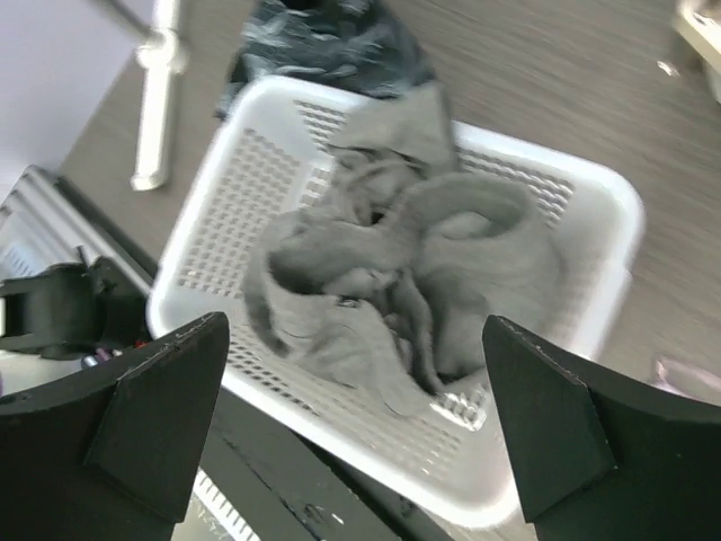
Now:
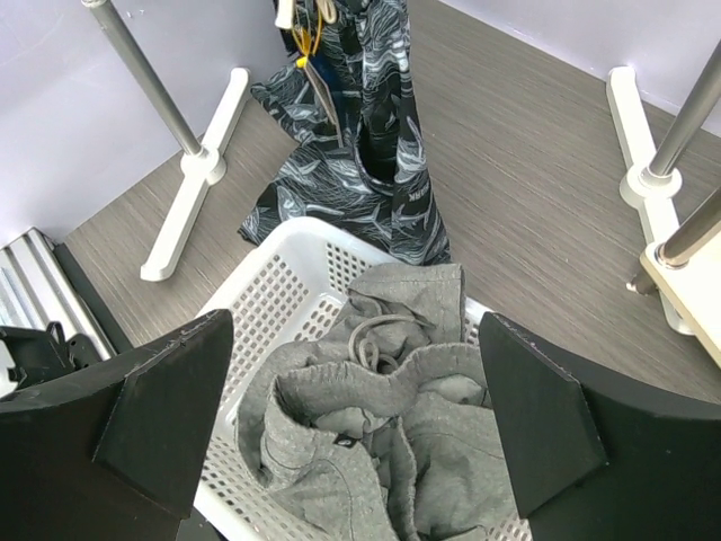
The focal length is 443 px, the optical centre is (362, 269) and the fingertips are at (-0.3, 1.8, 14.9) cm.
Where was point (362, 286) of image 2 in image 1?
[340, 139]
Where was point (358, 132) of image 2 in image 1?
out of view
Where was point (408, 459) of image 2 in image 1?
[420, 307]
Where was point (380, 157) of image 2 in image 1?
out of view
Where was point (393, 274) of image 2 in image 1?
[369, 116]
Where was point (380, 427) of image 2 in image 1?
[391, 282]
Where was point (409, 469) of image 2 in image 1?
[422, 317]
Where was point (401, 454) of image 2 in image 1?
[414, 304]
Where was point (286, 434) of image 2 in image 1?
[288, 305]
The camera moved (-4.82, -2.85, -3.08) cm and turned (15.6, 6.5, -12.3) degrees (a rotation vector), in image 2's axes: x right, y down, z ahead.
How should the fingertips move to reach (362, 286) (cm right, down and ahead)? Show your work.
In image 1: (340, 139)
Lens distortion: small
Without the rotation = (340, 139) rotated by (-15.6, -6.5, 12.3) degrees = (306, 255)
Parallax in x = 306 - 362 = -56 px
Pixels from centre = 306 - 362 = -56 px
Depth = (focal length * move right - pixels from centre * move ahead) / parallax = (443 * (-4.82) - (-56) * (-3.08)) / (-56) = (-2135.26 - 172.48) / (-56) = -2307.74 / (-56) = 41.2 cm
Right of the camera = (x - centre x) * depth / focal length = (362 - 362) * 41.2 / 443 = 0.0 cm
Down from the camera = (y - centre y) * depth / focal length = (286 - 269) * 41.2 / 443 = 1.6 cm
From the fingertips = (right, down, depth) - fingertips = (0.0, 1.6, 41.2) - (-0.3, 1.8, 14.9) = (0.3, -0.2, 26.3) cm
Would the fingertips close on that exact spot? no
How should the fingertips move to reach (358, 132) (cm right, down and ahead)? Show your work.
In image 1: out of view, so can't triangulate
Depth by eye ≈ 29.2 cm
Right of the camera = (x - centre x) * depth / focal length = (358 - 362) * 29.2 / 443 = -0.3 cm
Down from the camera = (y - centre y) * depth / focal length = (132 - 269) * 29.2 / 443 = -9.0 cm
From the fingertips = (right, down, depth) - fingertips = (-0.3, -9.0, 29.2) - (-0.3, 1.8, 14.9) = (0.0, -10.8, 14.3) cm
Would the fingertips close on that exact spot? no
